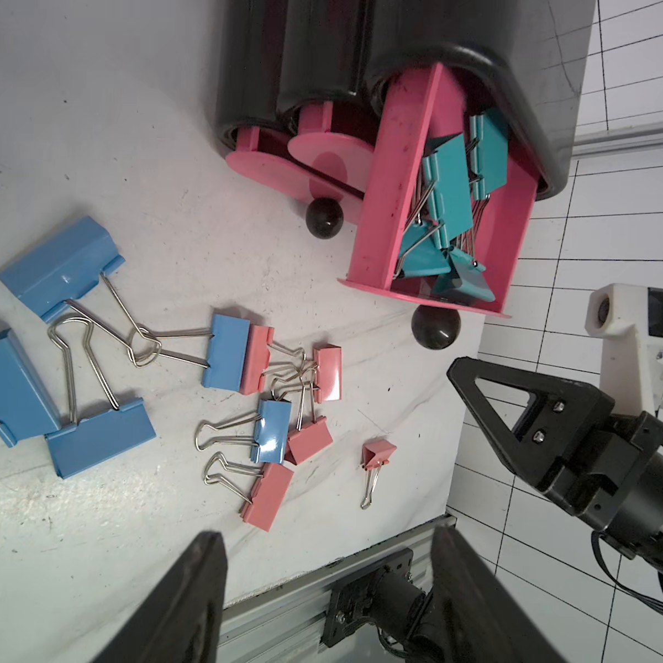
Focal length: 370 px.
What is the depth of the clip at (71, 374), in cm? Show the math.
True span ≈ 7.7 cm
Endpoints: (50, 326), (109, 458)
Apparent span = sqrt((109 - 50)^2 + (458 - 326)^2) = 145 px
Distance = focal length * true span / apparent span = 370 * 7.7 / 145 = 19.6 cm
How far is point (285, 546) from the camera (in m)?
0.375
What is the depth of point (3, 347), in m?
0.173
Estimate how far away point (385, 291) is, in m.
0.165
